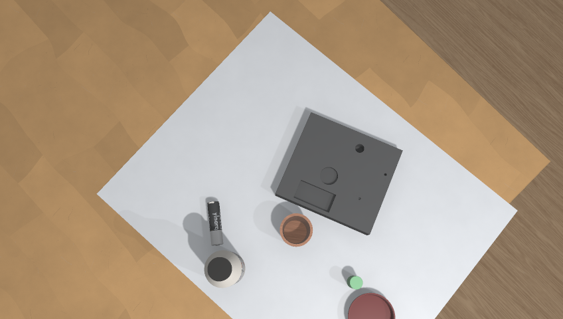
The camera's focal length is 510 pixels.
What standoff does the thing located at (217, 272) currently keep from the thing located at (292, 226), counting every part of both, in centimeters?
6.6
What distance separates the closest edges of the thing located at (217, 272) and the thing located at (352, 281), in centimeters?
15.4
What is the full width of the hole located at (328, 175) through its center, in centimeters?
2.8
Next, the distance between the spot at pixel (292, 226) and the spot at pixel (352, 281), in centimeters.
12.1
